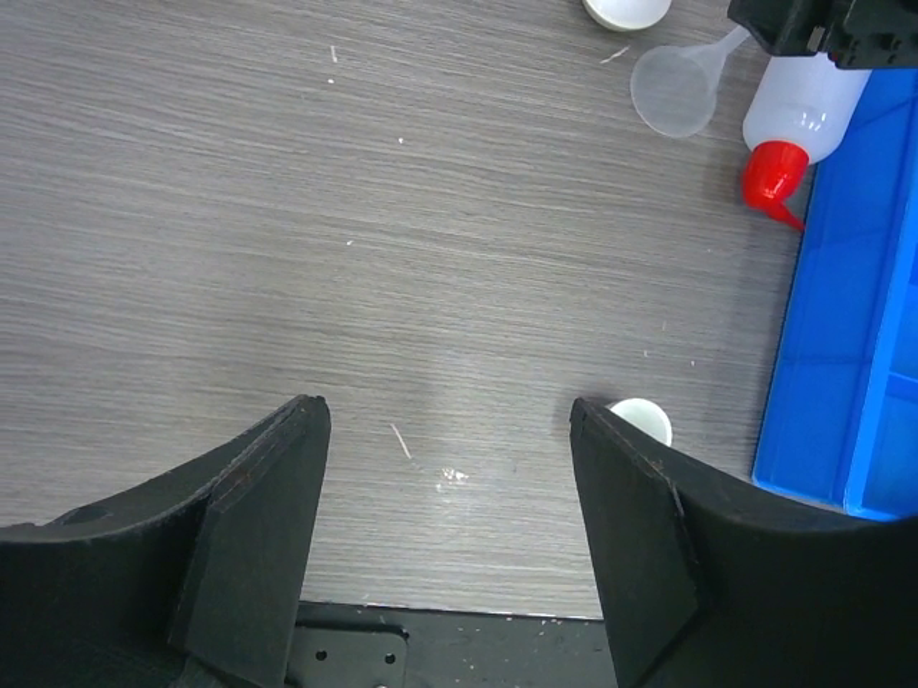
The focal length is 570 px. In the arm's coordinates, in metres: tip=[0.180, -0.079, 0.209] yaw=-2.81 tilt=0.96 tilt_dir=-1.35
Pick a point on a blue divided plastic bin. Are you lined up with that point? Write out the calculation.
Blue divided plastic bin: at (839, 426)
Going straight down, the gripper lands at: (400, 400)
Offset right in the picture ≈ 0.244 m
Offset up in the picture ≈ -0.014 m
Picture right, in the arm's axes = (cos(yaw), sin(yaw)) = (cos(-2.81), sin(-2.81)) = (-0.946, -0.326)
Picture up, in the arm's axes = (-sin(yaw), cos(yaw)) = (0.326, -0.946)
Move = offset right × picture right + offset up × picture up = 0.244 × (-0.946, -0.326) + (-0.014) × (0.326, -0.946) = (-0.235, -0.066) m
Goal = tip + move = (0.180, -0.079) + (-0.235, -0.066) = (-0.055, -0.145) m
Length of the move = √((-0.235)² + (-0.066)²) = 0.244 m
Lined up (within 0.02 m)? 0.244 ≥ 0.02, so no
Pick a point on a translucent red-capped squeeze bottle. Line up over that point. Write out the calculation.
Translucent red-capped squeeze bottle: at (805, 101)
Going straight down, the gripper lands at: (400, 400)
Offset right in the picture ≈ 0.241 m
Offset up in the picture ≈ 0.183 m
Picture right, in the arm's axes = (cos(yaw), sin(yaw)) = (cos(-2.81), sin(-2.81)) = (-0.946, -0.326)
Picture up, in the arm's axes = (-sin(yaw), cos(yaw)) = (0.326, -0.946)
Move = offset right × picture right + offset up × picture up = 0.241 × (-0.946, -0.326) + 0.183 × (0.326, -0.946) = (-0.168, -0.252) m
Goal = tip + move = (0.180, -0.079) + (-0.168, -0.252) = (0.012, -0.331) m
Length of the move = √((-0.168)² + (-0.252)²) = 0.303 m
Lined up already (within 0.02 m)? 0.303 ≥ 0.02, so no
